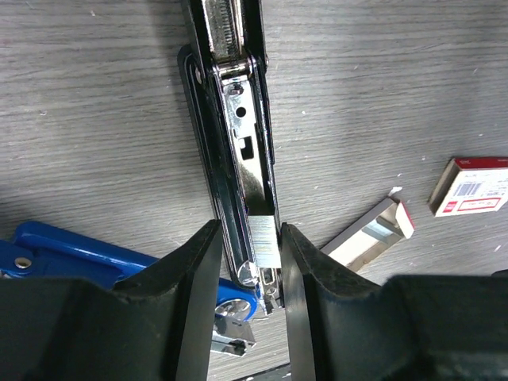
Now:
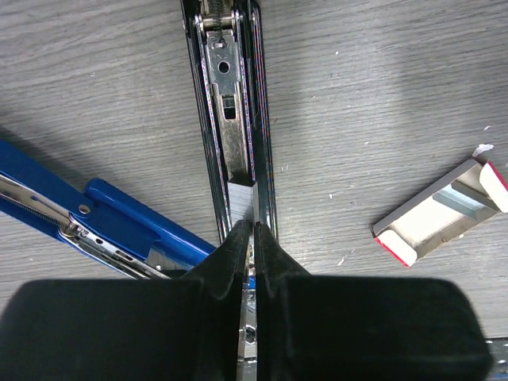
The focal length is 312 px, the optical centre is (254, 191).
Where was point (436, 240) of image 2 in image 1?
[358, 263]
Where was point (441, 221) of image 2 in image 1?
[363, 247]
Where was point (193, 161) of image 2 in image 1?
[153, 207]
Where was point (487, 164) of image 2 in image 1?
[400, 203]
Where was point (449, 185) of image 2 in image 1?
[374, 219]
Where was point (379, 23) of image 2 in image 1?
[337, 91]
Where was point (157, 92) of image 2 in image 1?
[124, 137]
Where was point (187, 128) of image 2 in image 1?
[151, 174]
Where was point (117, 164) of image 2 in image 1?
[60, 213]
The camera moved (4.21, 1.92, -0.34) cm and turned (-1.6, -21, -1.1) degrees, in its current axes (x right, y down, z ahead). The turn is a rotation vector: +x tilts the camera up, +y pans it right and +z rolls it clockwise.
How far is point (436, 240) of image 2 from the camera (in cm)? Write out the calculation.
In image 1: (358, 263)
Lens distortion: small
Without the rotation = (358, 263) rotated by (1.6, 21, 1.1) degrees = (507, 273)
Shift in x = 507 - 436 = 71 px
Pixels from centre = 507 - 254 = 253 px
Depth = (focal length * move right - pixels from centre * move ahead) / shift = (312 * 4.21 - 253 * (-0.34)) / 71 = (1313.52 - (-86.02)) / 71 = 1399.54 / 71 = 19.7 cm
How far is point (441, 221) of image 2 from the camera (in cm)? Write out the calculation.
In image 1: (363, 247)
Lens distortion: small
Without the rotation = (363, 247) rotated by (1.6, 21, 1.1) degrees = (516, 254)
Shift in x = 516 - 441 = 75 px
Pixels from centre = 516 - 254 = 262 px
Depth = (focal length * move right - pixels from centre * move ahead) / shift = (312 * 4.21 - 262 * (-0.34)) / 75 = (1313.52 - (-89.08)) / 75 = 1402.6 / 75 = 18.7 cm
